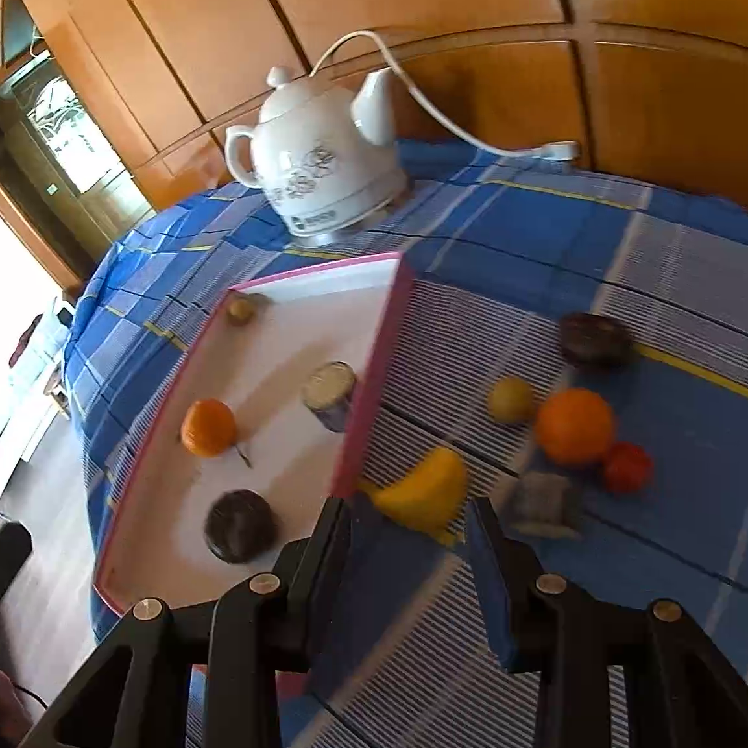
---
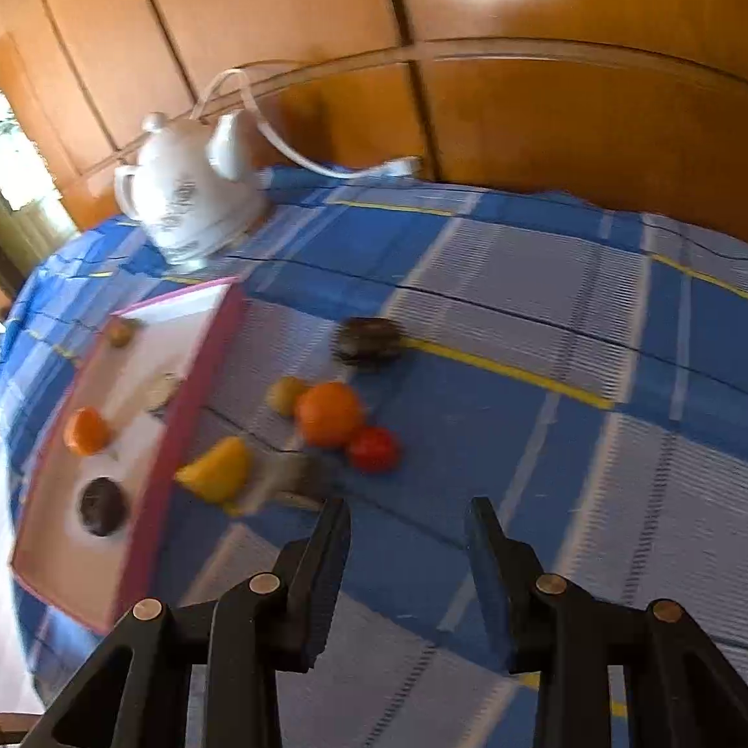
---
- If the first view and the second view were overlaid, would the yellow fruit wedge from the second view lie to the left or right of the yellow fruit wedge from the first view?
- left
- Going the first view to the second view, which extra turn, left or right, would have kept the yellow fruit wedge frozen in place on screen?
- left
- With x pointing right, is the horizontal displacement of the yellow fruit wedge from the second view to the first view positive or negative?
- positive
